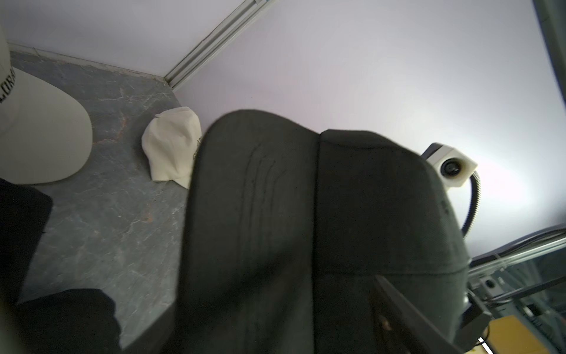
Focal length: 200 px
The distance from the camera to point <363, 92> is 23.4 inches.
From the lens, point <439, 39> is about 21.2 inches away.
The depth at point <200, 100> is 25.6 inches.
From the camera's viewpoint, the closer of point <115, 208> and point <460, 88> is point <115, 208>.
